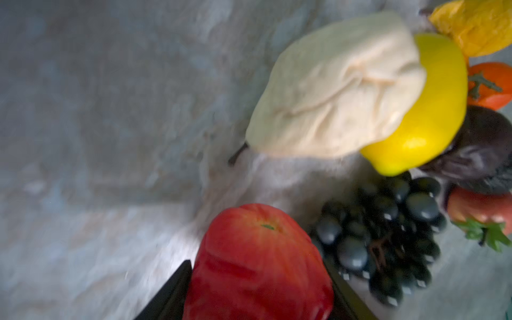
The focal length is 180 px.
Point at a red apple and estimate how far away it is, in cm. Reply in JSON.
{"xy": [260, 288], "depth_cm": 6.0}
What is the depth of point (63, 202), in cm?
10.2
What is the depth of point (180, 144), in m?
0.116
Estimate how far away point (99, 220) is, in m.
0.110
